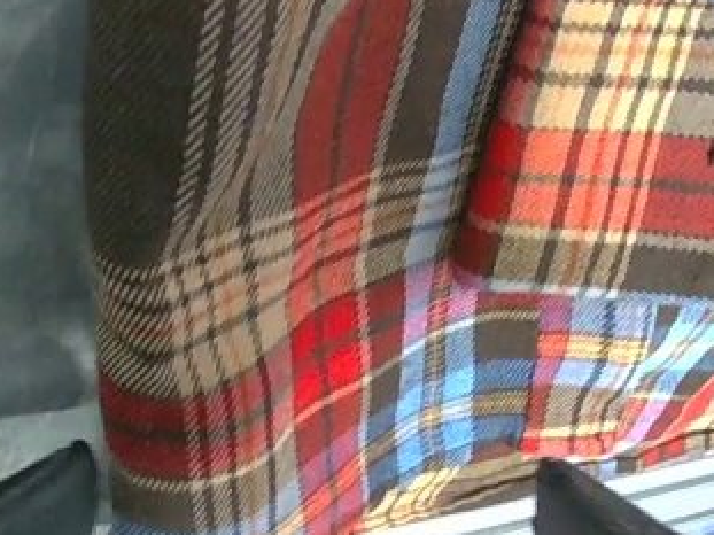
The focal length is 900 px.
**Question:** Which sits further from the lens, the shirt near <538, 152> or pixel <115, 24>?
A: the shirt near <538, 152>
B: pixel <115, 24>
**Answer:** A

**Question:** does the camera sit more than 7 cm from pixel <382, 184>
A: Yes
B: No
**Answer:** A

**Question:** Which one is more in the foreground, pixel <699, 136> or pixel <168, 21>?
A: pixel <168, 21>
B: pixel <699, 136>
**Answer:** A

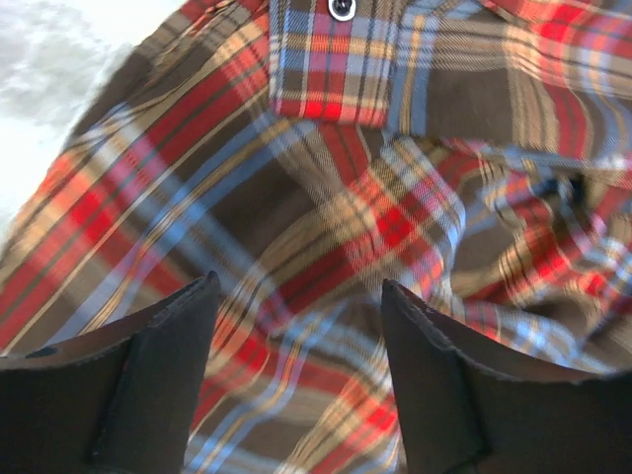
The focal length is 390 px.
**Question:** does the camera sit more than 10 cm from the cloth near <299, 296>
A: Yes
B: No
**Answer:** A

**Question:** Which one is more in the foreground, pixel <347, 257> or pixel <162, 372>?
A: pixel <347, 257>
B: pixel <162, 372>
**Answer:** B

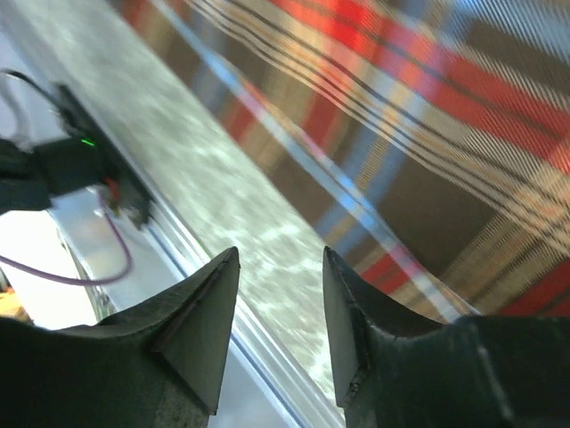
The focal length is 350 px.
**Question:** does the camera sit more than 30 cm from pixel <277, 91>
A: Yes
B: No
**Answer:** B

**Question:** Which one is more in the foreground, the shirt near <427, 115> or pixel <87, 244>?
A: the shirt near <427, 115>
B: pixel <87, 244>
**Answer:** A

